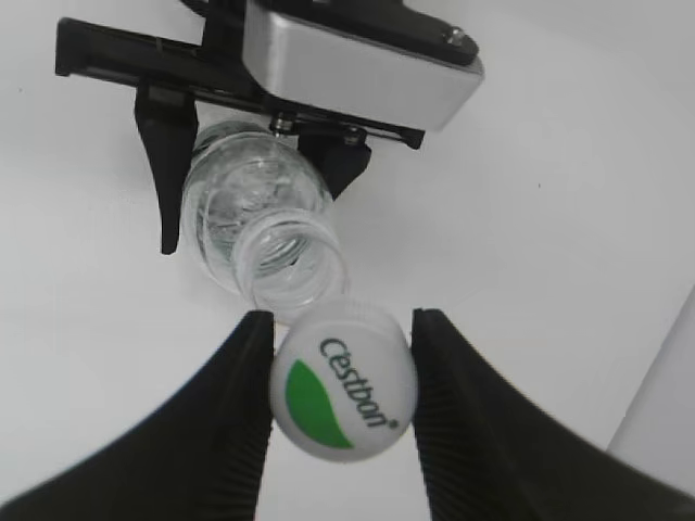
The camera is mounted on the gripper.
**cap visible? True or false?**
true

